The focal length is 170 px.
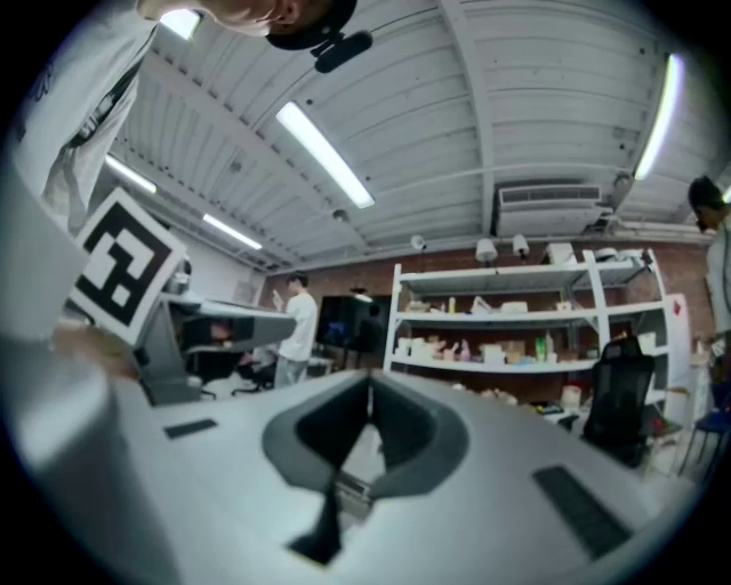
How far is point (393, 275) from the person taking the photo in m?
2.675

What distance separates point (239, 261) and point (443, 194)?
5513 mm

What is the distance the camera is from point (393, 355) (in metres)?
1.576

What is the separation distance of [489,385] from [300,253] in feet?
14.113

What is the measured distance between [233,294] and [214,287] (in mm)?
603

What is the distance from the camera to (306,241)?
344.3 cm

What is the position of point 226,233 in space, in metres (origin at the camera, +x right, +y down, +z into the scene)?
(-3.373, -1.290, 3.306)

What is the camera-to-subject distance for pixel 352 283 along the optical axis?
10.019ft

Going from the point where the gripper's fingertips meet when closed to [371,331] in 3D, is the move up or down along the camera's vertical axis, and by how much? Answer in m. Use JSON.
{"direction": "down", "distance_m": 0.470}

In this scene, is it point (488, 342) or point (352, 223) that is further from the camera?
point (352, 223)

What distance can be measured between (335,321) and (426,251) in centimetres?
169.7

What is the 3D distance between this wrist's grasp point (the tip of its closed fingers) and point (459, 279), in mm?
1753

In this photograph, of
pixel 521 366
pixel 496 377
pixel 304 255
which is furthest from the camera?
pixel 304 255

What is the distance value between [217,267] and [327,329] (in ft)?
13.709

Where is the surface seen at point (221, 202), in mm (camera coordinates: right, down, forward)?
(-2648, -1526, 2333)

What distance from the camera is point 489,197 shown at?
4.973ft

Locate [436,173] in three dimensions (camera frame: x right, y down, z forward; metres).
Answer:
(0.734, -1.244, 1.593)

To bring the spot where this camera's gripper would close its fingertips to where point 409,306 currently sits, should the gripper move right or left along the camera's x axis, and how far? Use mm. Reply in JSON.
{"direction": "right", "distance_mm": 439}

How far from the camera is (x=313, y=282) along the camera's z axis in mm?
3663

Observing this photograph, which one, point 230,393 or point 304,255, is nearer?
point 230,393

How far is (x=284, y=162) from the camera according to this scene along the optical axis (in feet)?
5.341

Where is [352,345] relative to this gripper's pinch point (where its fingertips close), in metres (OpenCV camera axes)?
(-0.201, 0.667, 1.976)

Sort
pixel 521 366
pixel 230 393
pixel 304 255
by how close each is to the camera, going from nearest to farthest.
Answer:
pixel 521 366 → pixel 230 393 → pixel 304 255

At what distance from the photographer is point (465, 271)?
1.491 meters

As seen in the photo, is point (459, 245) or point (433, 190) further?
point (459, 245)

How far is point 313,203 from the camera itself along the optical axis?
209.1 centimetres

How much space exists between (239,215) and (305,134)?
101.90 inches
